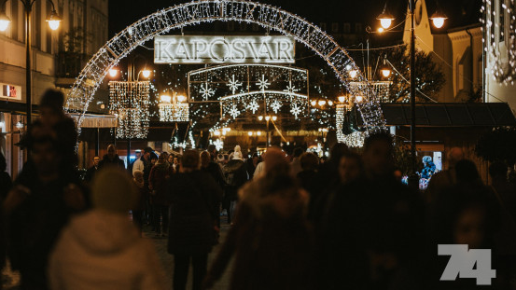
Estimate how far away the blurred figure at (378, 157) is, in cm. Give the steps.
Edge pixels: (377, 131), (377, 177)
True size ≈ 35.5 cm
Size in pixels = 177 − 131 = 46 px
Focal length ≈ 900 px
Depth = focal length × true size ÷ size in pixels = 900 × 35.5 ÷ 46 = 694.6 cm
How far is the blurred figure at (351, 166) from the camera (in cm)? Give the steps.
Edge pixels: (349, 151), (349, 182)
True size ≈ 32.5 cm
Size in pixels = 182 − 151 = 31 px
Depth = focal length × true size ÷ size in pixels = 900 × 32.5 ÷ 31 = 943.5 cm
